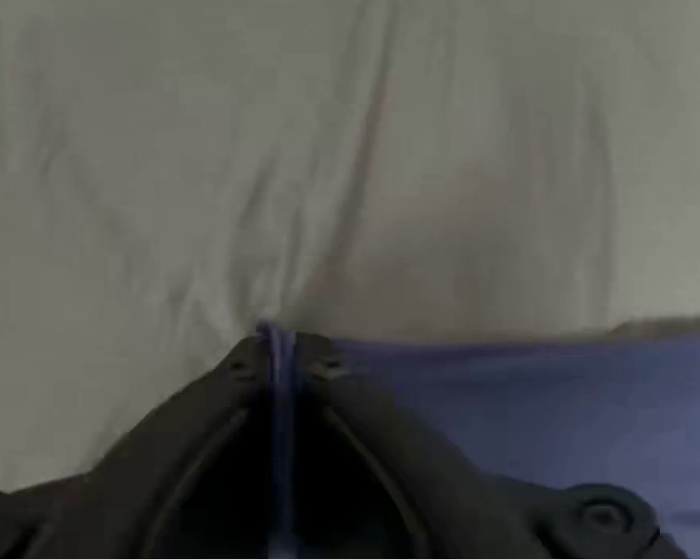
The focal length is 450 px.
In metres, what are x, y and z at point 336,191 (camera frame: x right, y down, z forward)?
(-0.004, -0.026, 0.132)

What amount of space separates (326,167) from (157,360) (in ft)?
0.244

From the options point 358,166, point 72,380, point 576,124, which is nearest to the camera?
point 72,380

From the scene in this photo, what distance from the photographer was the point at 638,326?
15.4 centimetres

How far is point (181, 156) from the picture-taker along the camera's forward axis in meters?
0.122

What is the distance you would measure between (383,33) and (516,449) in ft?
0.504

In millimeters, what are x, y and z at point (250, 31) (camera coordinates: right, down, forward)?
(-33, -83, 132)

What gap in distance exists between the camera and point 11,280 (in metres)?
0.106

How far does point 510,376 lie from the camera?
146 mm

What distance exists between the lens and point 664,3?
19.2 centimetres

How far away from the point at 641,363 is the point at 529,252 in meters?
0.073

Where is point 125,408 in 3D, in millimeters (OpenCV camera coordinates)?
(-58, 38, 111)

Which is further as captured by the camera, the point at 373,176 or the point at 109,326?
the point at 373,176

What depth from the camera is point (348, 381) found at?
0.093 meters

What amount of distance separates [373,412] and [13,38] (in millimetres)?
165

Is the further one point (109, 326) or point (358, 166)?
point (358, 166)

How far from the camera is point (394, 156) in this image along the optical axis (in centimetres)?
13.8

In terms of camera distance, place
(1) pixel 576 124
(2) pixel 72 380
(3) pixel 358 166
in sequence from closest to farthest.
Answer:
(2) pixel 72 380 → (3) pixel 358 166 → (1) pixel 576 124

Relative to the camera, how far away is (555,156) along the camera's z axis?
15.2 centimetres

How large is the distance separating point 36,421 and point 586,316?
17.4 centimetres

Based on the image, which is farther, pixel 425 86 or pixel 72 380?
pixel 425 86

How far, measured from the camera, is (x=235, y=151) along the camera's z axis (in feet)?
0.413

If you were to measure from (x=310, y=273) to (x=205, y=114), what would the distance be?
0.191 ft
